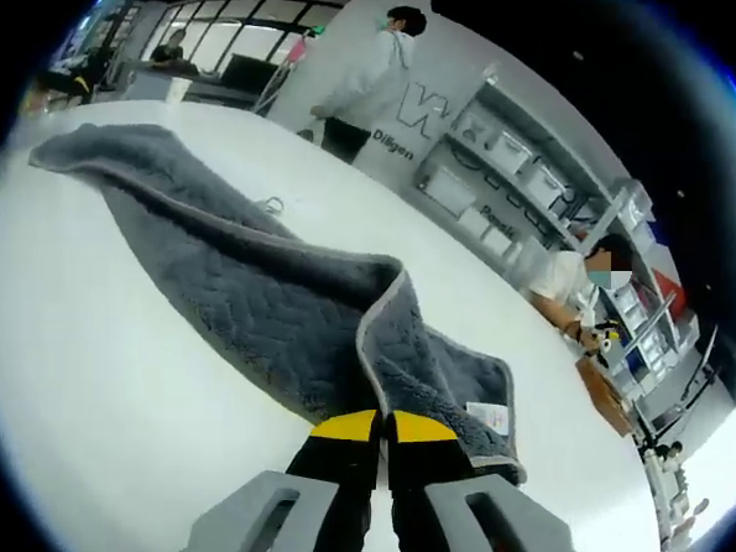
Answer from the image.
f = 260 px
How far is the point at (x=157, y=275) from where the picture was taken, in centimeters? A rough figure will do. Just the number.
14

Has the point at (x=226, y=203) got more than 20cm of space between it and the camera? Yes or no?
yes

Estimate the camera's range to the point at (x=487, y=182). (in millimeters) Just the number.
2270

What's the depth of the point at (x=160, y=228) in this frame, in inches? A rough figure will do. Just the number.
7

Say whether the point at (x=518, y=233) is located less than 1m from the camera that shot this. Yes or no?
no

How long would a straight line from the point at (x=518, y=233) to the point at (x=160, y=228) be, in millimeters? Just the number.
2830

